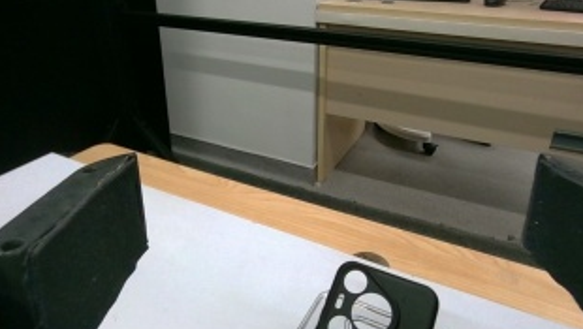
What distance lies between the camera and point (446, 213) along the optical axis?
159.2cm

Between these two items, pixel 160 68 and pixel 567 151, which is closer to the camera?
pixel 567 151

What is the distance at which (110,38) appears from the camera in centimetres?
150.4

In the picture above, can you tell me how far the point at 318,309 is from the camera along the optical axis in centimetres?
31.6

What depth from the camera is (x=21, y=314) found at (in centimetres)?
6.1

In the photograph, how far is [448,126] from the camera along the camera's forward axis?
1.429m

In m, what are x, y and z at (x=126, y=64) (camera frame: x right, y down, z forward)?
(-0.645, -0.393, 1.589)

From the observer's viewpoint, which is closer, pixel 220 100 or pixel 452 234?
pixel 452 234

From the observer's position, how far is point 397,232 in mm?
536

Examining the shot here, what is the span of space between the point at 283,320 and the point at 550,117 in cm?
122.3

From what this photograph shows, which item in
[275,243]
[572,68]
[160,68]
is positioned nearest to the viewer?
[275,243]

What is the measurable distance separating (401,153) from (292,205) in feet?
5.046

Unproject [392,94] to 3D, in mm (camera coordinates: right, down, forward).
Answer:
(367, -254, 1471)

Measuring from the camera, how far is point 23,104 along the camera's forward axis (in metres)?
1.399

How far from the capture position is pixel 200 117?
1914 mm

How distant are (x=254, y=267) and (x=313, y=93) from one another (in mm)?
1199

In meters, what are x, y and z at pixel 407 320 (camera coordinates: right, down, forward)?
(0.081, 0.109, 0.290)

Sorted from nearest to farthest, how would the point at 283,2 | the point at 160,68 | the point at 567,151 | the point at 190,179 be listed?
the point at 190,179
the point at 567,151
the point at 283,2
the point at 160,68

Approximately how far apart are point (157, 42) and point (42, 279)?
5.258 feet

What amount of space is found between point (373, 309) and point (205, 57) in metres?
1.612

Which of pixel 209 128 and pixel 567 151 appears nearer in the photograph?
pixel 567 151

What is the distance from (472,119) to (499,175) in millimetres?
591

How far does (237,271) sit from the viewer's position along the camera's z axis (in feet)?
1.473
